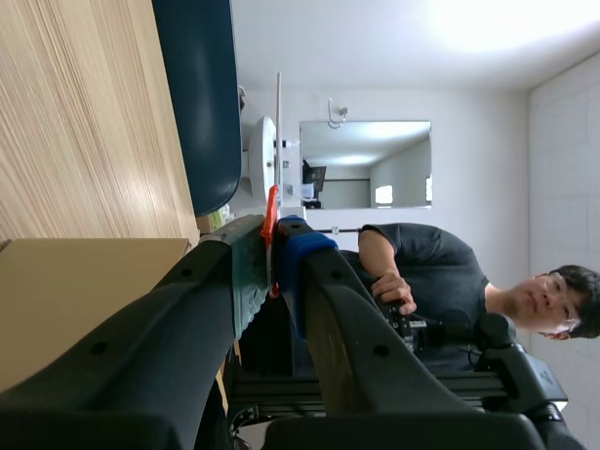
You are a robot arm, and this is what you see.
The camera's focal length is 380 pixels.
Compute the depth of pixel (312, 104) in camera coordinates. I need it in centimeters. roughly 270.8 cm
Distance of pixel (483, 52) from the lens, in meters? roughly 2.089 m
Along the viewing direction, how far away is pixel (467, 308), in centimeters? roughly 103.7 cm
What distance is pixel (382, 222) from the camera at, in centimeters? roughly 273.5 cm
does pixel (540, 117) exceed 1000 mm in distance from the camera yes
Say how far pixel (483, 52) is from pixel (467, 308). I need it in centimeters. roughly 169.6 cm
